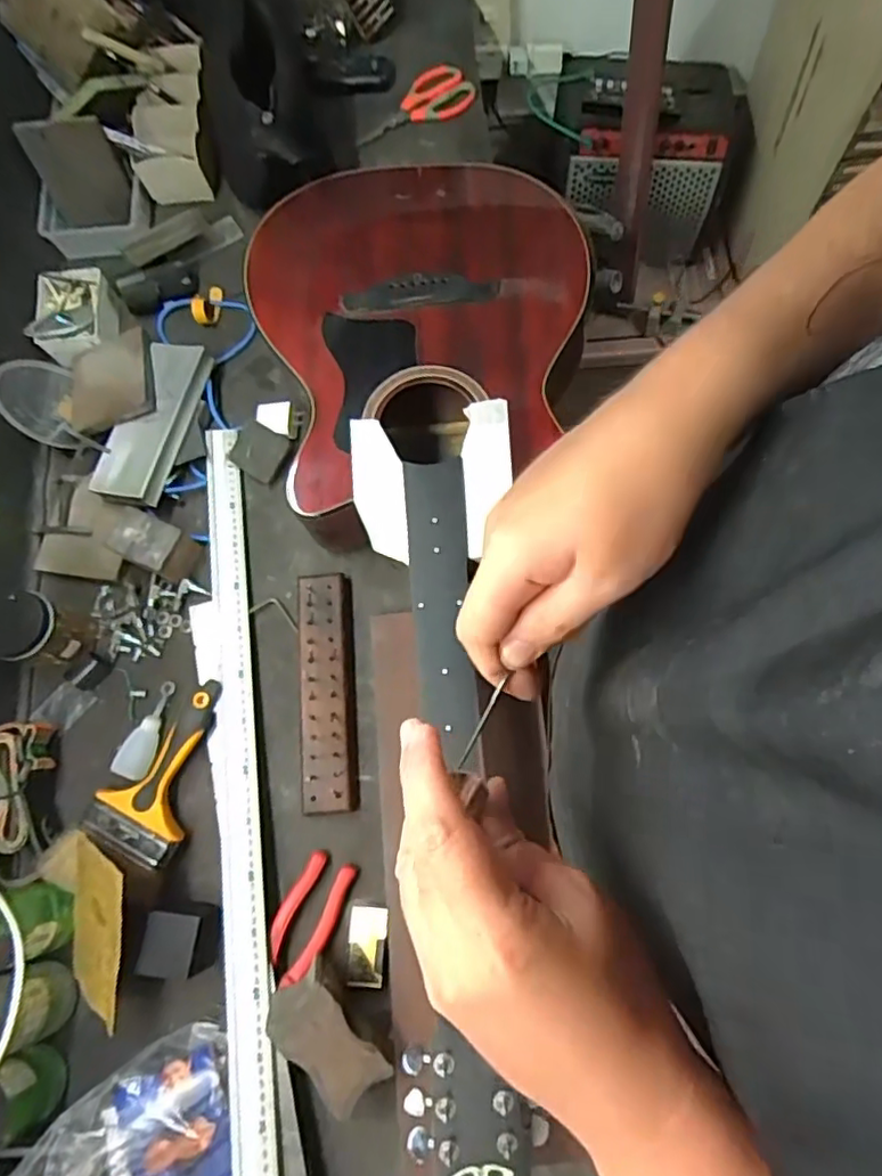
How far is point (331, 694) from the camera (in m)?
0.678
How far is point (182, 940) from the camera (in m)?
0.579
